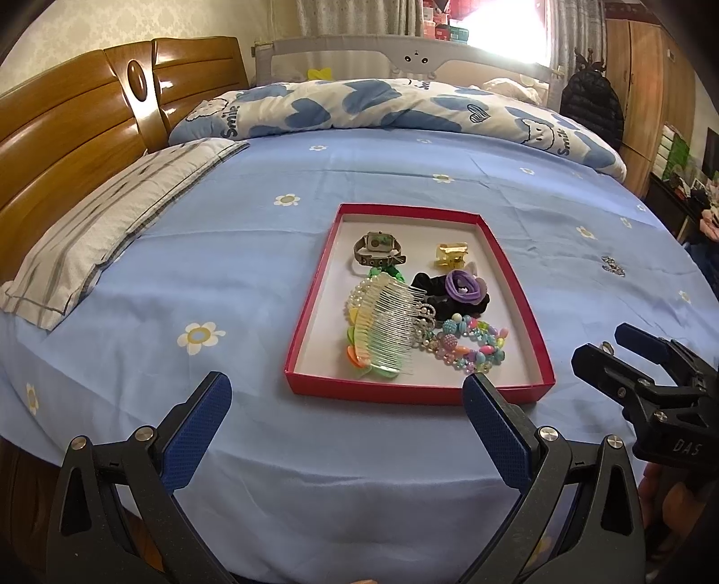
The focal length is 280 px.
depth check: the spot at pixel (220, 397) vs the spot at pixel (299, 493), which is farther the spot at pixel (299, 493)
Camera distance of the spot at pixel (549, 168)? 26 in
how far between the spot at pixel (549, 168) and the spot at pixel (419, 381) 35 in
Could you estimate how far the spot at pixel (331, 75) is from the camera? 50 in
